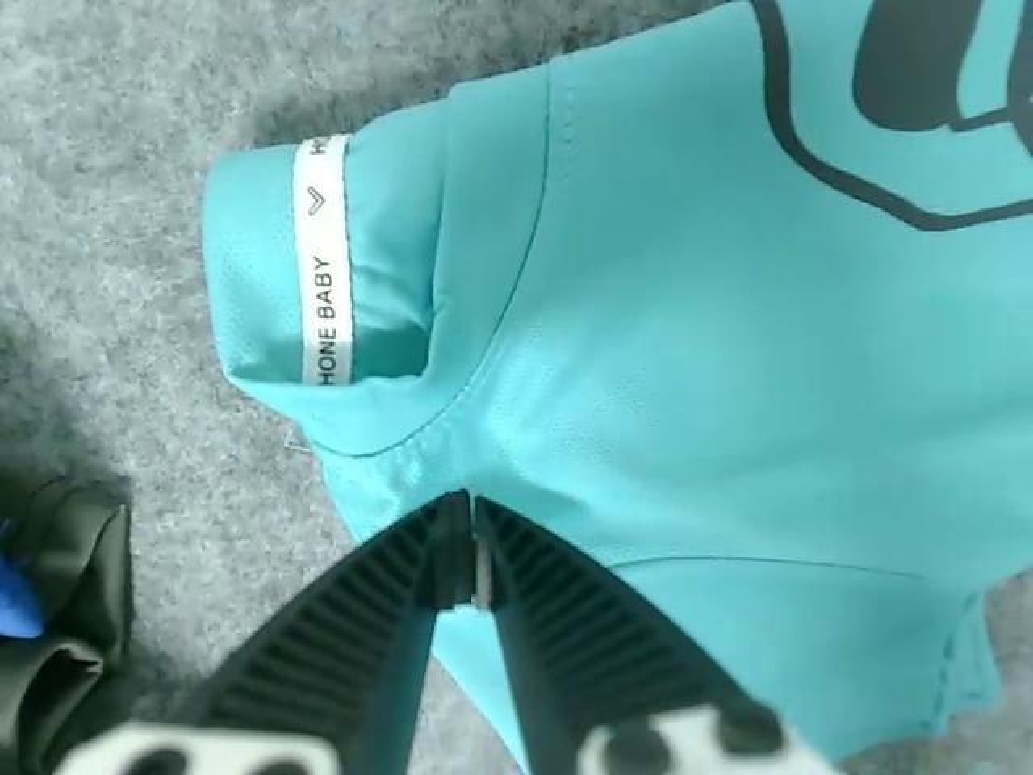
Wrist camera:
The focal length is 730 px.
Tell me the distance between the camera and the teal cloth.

15.5 cm.

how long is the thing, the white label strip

4.9 cm.

